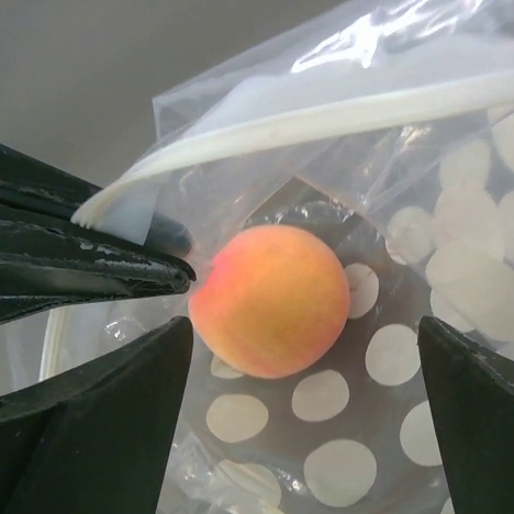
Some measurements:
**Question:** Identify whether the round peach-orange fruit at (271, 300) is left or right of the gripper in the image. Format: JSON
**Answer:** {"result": "left"}

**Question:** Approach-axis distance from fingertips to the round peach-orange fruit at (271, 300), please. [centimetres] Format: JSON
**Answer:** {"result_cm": 3.3}

